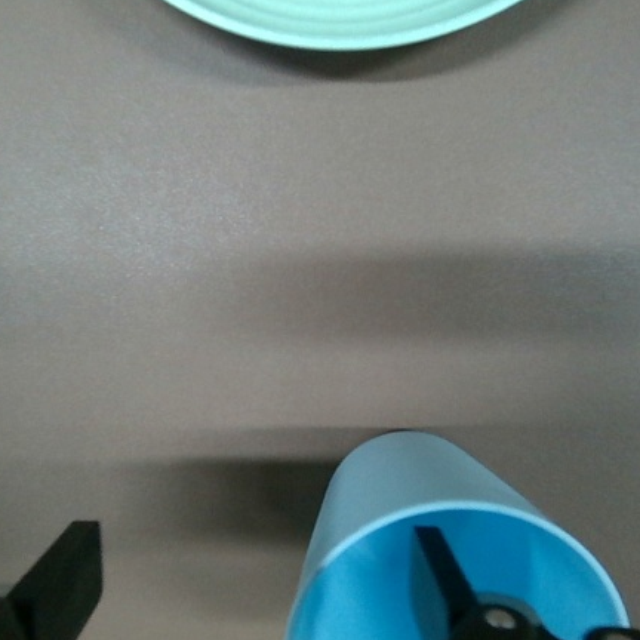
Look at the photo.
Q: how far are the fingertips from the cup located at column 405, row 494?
2.1 in.
